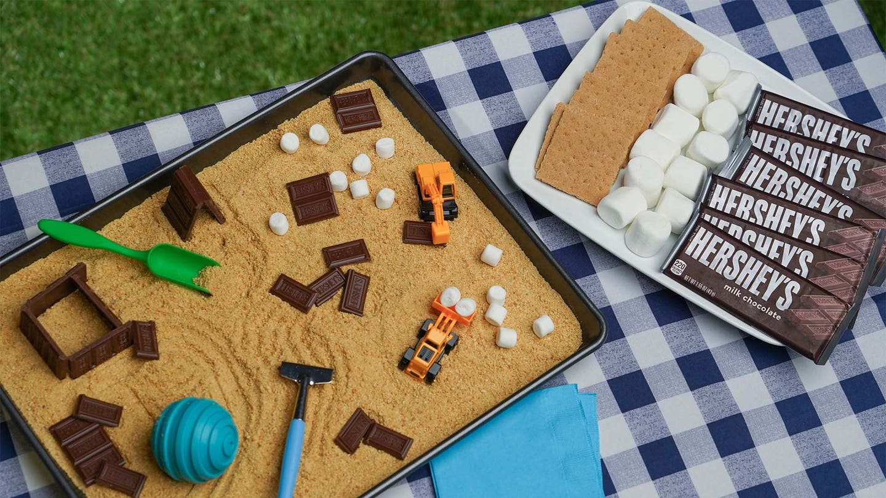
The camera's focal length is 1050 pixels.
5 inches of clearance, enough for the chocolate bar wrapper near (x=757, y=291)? Yes
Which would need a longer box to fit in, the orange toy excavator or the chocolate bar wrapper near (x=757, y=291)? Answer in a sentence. The larger object between the orange toy excavator and the chocolate bar wrapper near (x=757, y=291) turns out to be the chocolate bar wrapper.
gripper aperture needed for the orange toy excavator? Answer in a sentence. In reality, the orange toy excavator is 1.1 inches wide.
